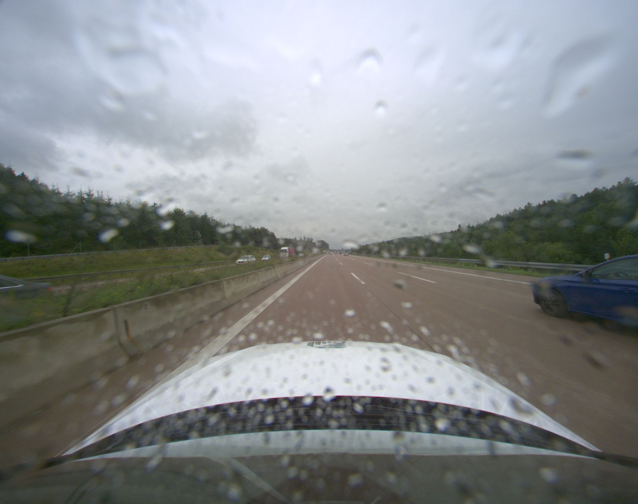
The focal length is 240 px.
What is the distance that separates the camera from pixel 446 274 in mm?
15360

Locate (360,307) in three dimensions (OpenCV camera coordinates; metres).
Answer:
(1.01, 1.52, 6.45)

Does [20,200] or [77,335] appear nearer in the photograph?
[77,335]

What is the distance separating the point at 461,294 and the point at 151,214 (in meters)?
57.8

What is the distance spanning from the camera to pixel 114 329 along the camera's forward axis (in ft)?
11.1

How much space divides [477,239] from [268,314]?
86386mm

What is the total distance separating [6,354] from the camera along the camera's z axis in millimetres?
2257

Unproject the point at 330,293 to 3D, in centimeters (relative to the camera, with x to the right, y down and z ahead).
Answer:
(25, 157, 876)

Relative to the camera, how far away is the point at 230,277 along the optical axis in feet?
24.6

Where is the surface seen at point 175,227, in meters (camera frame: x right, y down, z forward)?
(-38.92, -6.13, 62.88)

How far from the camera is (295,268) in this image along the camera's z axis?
20.9 meters

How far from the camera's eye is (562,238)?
49.7m

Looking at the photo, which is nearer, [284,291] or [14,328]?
[14,328]

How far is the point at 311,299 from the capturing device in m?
7.70

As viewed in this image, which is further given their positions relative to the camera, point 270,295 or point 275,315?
point 270,295

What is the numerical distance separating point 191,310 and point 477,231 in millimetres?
88152

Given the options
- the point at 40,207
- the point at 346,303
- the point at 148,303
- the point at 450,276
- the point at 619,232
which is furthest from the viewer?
the point at 619,232

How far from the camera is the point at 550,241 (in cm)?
5128

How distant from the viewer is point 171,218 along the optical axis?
201 ft

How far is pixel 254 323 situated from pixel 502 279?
12.9 metres

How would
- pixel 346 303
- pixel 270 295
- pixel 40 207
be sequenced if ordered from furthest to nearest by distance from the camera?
pixel 40 207
pixel 270 295
pixel 346 303

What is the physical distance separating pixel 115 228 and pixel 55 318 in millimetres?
50646

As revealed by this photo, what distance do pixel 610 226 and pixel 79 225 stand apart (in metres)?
85.4
